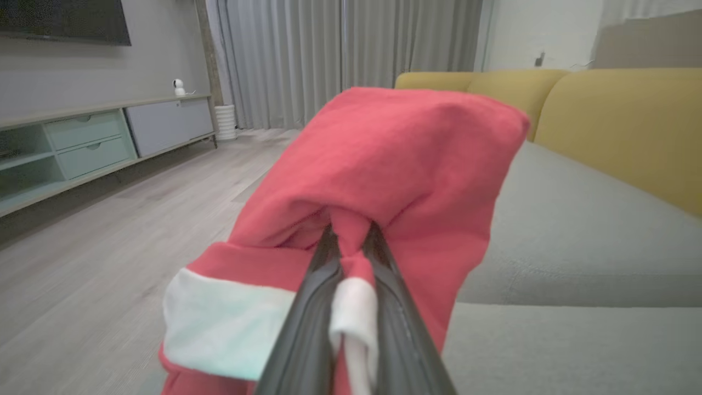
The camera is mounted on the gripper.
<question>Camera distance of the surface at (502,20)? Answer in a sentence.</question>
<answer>The camera is separated from the surface at (502,20) by 239.8 centimetres.</answer>
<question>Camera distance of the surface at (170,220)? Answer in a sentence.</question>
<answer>The camera is separated from the surface at (170,220) by 129.1 centimetres.</answer>
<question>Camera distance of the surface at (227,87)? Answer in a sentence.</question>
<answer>The camera is separated from the surface at (227,87) by 337.9 centimetres.</answer>
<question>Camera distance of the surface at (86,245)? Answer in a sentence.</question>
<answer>The camera is separated from the surface at (86,245) by 109.3 centimetres.</answer>
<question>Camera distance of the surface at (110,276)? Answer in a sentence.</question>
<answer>The camera is separated from the surface at (110,276) by 92.6 centimetres.</answer>
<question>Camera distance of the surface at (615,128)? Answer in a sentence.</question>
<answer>The camera is separated from the surface at (615,128) by 87.6 centimetres.</answer>
